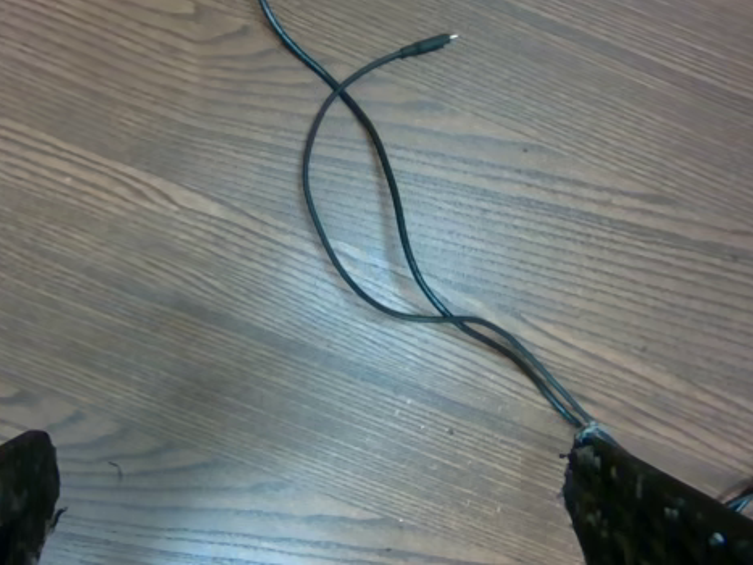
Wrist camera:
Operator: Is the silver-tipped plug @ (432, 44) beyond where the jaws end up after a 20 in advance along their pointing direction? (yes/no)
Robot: No
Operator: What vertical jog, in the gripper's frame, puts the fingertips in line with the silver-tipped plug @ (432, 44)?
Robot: 2.2 in up
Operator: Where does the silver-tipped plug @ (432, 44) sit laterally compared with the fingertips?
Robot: 3.3 in right
